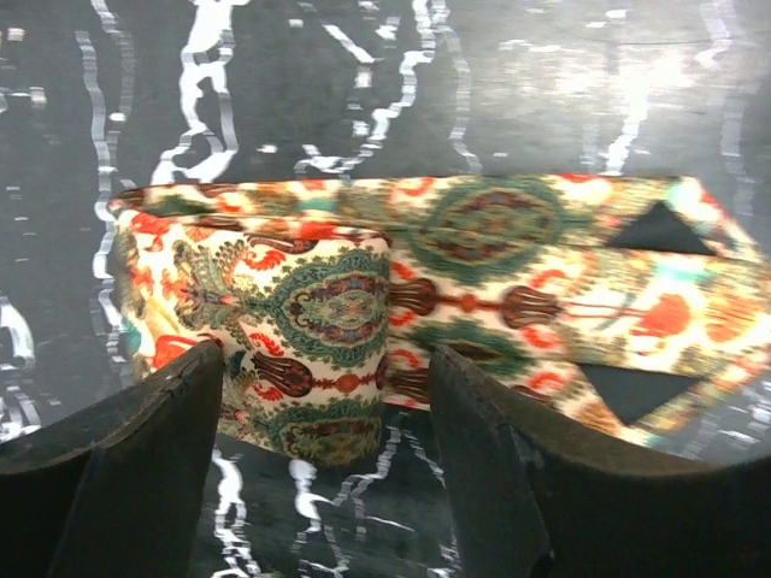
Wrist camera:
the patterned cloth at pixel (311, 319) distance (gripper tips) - 2.5 centimeters
